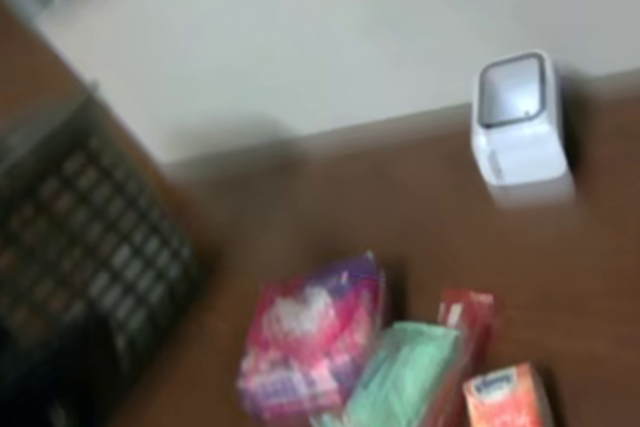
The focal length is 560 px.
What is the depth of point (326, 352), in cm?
45.4
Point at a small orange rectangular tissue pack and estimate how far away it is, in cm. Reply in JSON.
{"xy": [506, 393], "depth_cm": 37.8}
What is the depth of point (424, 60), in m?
0.718
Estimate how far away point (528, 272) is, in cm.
48.4
